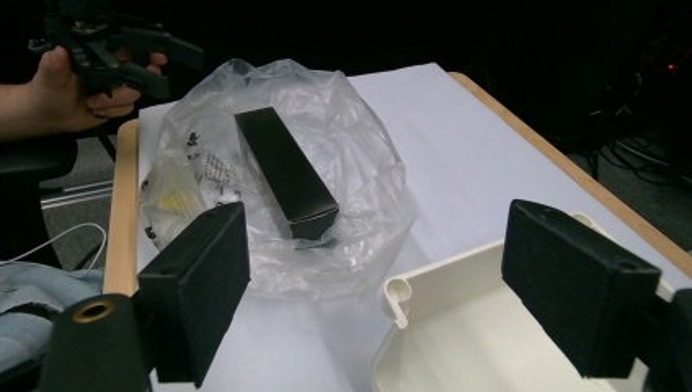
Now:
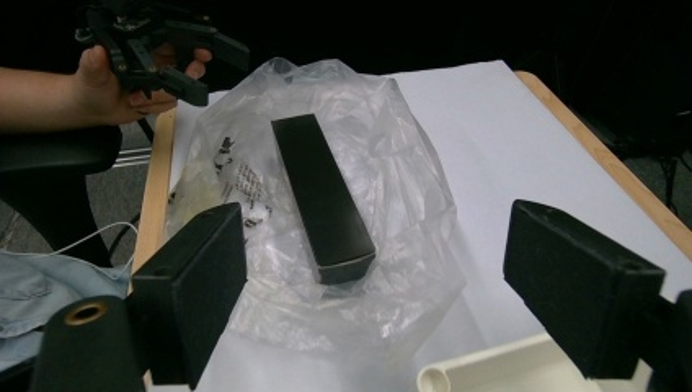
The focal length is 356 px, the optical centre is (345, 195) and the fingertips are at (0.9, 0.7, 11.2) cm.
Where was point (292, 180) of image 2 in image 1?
[260, 161]
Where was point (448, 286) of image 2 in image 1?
[403, 222]
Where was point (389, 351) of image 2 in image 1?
[359, 279]
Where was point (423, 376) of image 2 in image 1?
[388, 286]
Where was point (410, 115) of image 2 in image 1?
[357, 96]
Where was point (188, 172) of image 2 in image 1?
[159, 159]
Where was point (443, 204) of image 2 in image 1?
[392, 160]
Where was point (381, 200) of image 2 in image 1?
[340, 175]
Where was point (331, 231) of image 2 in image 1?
[298, 195]
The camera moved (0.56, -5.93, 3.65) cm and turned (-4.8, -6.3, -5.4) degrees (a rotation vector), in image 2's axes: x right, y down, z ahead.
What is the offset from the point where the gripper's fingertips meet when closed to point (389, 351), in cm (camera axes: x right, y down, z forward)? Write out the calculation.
In image 1: (359, 279)
Lens distortion: small
Corrected for the turn = (359, 279) rotated by (4.8, 6.3, 5.4) degrees = (391, 251)
Disparity in y = 251 - 351 = -100 px
Pixels from centre = 251 - 195 = 56 px
Depth = (focal length * move down - pixels from centre * move ahead) / disparity = (356 * (-5.93) - 56 * 3.65) / (-100) = (-2111.08 - 204.4) / (-100) = -2315.48 / (-100) = 23.2 cm
Right of the camera = (x - centre x) * depth / focal length = (389 - 345) * 23.2 / 356 = 2.9 cm
Down from the camera = (y - centre y) * depth / focal length = (351 - 195) * 23.2 / 356 = 10.2 cm
From the fingertips = (right, down, depth) - fingertips = (2.9, 10.2, 23.2) - (0.9, 0.7, 11.2) = (2.0, 9.5, 12.0) cm
Between the fingers? no
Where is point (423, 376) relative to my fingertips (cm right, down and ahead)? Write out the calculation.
In image 1: (388, 286)
Lens distortion: small
Corrected for the turn = (388, 286) rotated by (4.8, 6.3, 5.4) degrees = (420, 262)
Disparity in y = 262 - 376 = -114 px
Pixels from centre = 262 - 195 = 67 px
Depth = (focal length * move down - pixels from centre * move ahead) / disparity = (356 * (-5.93) - 67 * 3.65) / (-114) = (-2111.08 - 244.55) / (-114) = -2355.63 / (-114) = 20.7 cm
Right of the camera = (x - centre x) * depth / focal length = (423 - 345) * 20.7 / 356 = 4.5 cm
Down from the camera = (y - centre y) * depth / focal length = (376 - 195) * 20.7 / 356 = 10.5 cm
From the fingertips = (right, down, depth) - fingertips = (4.5, 10.5, 20.7) - (0.9, 0.7, 11.2) = (3.6, 9.8, 9.5) cm
Between the fingers? no
